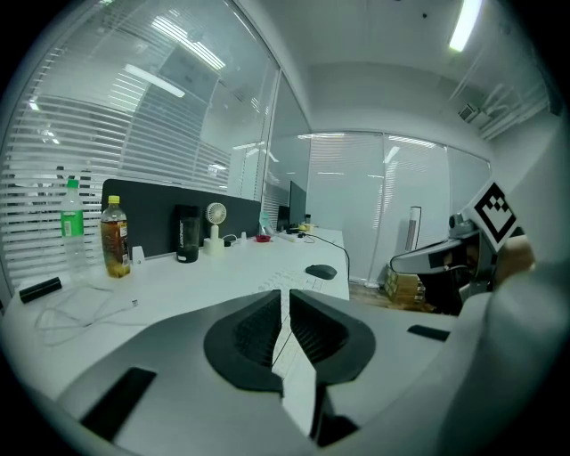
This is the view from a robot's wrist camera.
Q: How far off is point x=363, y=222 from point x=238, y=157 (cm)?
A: Around 184.1 cm.
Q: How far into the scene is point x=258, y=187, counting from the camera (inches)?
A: About 37.3 in.
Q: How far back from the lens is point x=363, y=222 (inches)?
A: Somewhere near 71.2 in.
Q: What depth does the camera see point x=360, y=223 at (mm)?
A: 1828 mm or so.
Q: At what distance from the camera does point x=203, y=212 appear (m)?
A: The depth is 0.513 m.
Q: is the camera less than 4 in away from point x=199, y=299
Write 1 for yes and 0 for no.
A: 0
